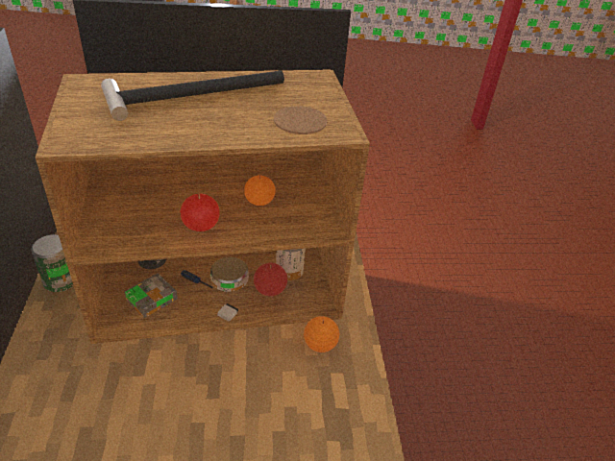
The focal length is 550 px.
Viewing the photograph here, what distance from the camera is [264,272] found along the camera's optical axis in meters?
1.199

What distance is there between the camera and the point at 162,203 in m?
1.117

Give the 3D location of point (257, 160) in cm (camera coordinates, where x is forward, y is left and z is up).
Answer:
(124.7, 11.4, 15.7)

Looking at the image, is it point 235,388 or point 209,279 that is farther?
point 209,279

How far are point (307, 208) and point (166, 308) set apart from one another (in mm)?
374

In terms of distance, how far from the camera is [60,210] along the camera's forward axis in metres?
0.915

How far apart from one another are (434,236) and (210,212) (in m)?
1.635

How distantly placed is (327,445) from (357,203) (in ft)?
1.433

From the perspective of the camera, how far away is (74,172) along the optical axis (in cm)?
103.7

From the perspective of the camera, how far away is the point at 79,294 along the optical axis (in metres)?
1.025

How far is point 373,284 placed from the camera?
221.8 centimetres

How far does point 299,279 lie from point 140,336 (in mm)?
372

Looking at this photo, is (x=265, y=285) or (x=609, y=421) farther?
(x=609, y=421)

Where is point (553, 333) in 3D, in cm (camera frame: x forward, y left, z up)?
(208.2, -92.6, -38.9)

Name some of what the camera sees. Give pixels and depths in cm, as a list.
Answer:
- can (52, 264): 116.1 cm
- plug (228, 312): 117.8 cm
- coaster (300, 120): 96.1 cm
- box (151, 295): 117.9 cm

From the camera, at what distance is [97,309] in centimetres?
115.9

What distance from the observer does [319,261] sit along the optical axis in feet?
4.373

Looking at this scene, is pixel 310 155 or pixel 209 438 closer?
pixel 209 438
